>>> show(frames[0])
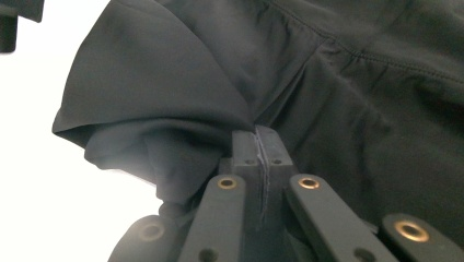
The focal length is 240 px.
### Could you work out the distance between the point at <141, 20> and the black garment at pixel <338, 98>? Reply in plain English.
Roughly 11.7 cm.

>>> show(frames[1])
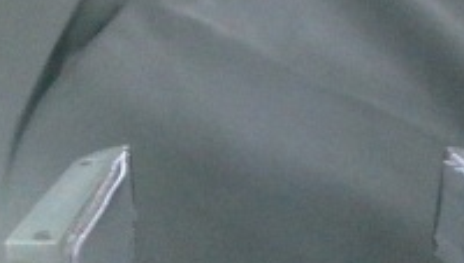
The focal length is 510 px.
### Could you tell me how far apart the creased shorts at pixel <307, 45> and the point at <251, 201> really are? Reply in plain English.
My estimate is 6.5 cm.

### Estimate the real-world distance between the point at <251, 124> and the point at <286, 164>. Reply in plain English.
1.9 cm

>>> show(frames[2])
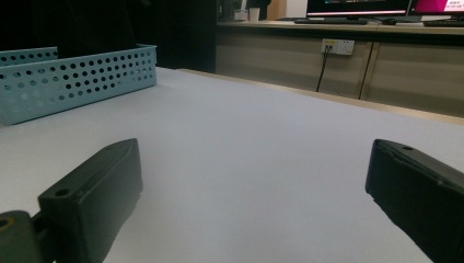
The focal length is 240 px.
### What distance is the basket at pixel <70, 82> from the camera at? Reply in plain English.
39.1 cm from the camera.

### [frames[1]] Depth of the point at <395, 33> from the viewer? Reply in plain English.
17.9 cm, roughly.

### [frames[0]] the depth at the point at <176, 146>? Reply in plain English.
Somewhere near 10.4 cm.

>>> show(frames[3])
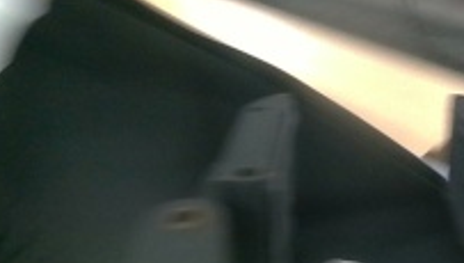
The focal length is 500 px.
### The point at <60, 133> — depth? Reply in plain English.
That's 28.1 cm.

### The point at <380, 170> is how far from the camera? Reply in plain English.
22.7 cm or so.

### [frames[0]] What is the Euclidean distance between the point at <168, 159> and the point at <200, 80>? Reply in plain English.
Roughly 4.1 cm in a straight line.

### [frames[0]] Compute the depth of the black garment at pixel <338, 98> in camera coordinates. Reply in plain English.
Estimated at 13.7 cm.

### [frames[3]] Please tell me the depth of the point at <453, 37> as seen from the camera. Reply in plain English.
Depth: 133.7 cm.

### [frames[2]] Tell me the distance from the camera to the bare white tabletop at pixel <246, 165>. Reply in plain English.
Roughly 26.1 cm from the viewpoint.

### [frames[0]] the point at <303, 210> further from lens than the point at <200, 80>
no

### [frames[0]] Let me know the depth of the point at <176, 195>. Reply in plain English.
Around 9.7 cm.

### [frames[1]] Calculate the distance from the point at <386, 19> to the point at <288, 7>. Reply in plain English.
Estimated: 3.5 cm.

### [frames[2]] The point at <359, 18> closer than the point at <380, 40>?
no

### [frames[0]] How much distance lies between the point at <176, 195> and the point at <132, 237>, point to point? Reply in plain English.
I'd say 4.3 cm.

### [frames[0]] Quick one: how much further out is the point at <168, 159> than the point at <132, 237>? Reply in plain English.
It's 4.7 cm farther away.

